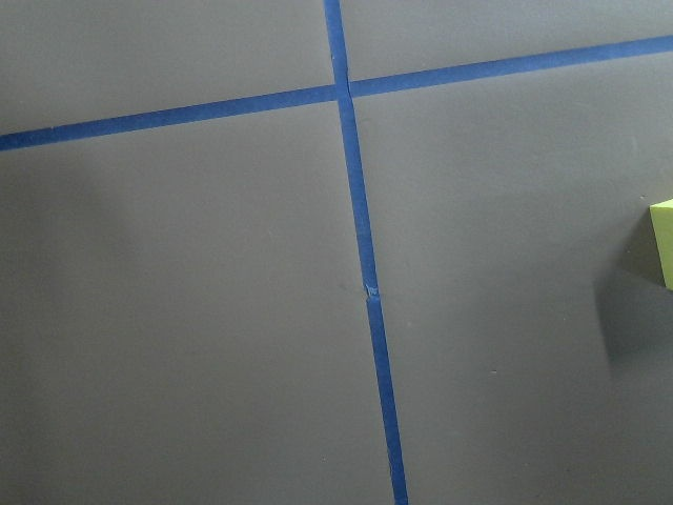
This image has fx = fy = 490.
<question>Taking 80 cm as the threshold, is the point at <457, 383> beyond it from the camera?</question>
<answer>no</answer>
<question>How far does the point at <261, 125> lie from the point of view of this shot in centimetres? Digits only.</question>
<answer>31.4</answer>
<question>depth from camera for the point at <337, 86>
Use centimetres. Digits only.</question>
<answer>31.2</answer>
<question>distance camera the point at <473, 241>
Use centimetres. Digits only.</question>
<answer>32.7</answer>
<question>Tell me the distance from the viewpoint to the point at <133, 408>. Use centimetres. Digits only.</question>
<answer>33.6</answer>
